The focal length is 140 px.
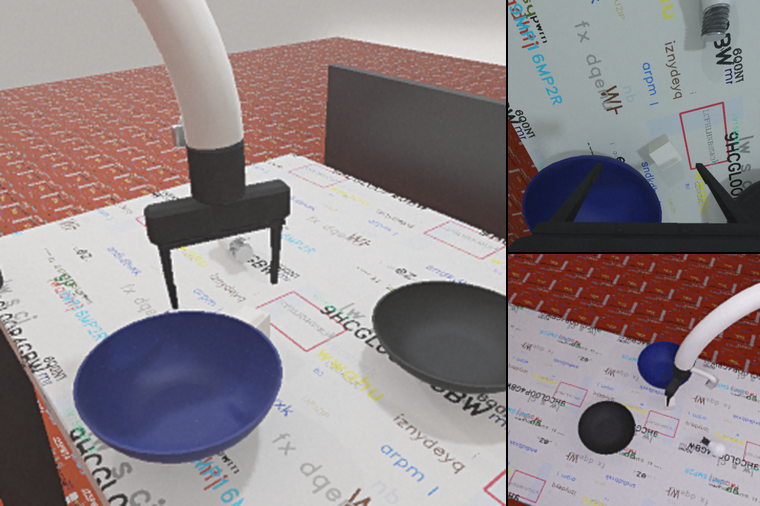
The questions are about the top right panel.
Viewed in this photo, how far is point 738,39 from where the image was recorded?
0.521 feet

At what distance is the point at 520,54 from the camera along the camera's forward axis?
0.187 m

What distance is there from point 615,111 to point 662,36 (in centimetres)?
11.4

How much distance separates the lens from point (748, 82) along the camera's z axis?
0.171 meters

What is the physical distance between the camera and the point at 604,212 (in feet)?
0.795

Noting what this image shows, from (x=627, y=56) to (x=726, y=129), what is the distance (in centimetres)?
17.6

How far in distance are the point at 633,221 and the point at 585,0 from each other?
1.033ft

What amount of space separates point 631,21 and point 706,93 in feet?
0.431

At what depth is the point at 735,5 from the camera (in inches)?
5.92

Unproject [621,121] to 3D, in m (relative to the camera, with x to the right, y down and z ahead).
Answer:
(-0.016, -0.006, 0.200)

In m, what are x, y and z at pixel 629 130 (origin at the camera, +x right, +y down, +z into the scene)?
(-0.005, 0.008, 0.203)

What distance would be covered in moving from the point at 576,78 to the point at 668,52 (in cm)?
12.7

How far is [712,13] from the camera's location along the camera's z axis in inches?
5.15

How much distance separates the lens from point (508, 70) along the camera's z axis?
0.194 metres

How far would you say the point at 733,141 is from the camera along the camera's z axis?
0.194 meters

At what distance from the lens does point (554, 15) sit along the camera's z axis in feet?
0.563

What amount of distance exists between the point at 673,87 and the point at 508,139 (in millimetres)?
1255

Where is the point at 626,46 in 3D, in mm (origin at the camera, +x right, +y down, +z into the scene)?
(-8, -100, 173)
